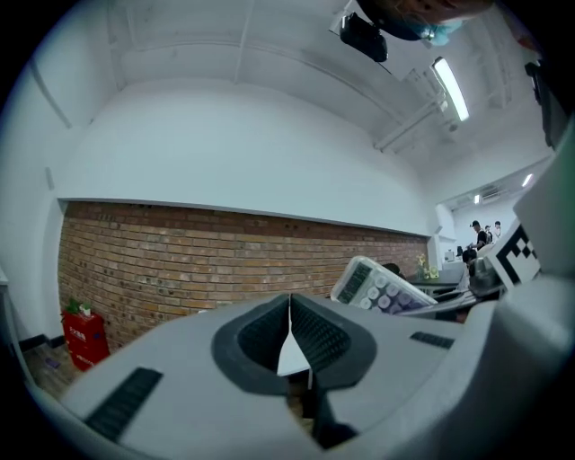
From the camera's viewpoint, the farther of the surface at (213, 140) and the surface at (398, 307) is the surface at (213, 140).
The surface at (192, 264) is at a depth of 75.8 centimetres.
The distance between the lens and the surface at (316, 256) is 108.8 centimetres.
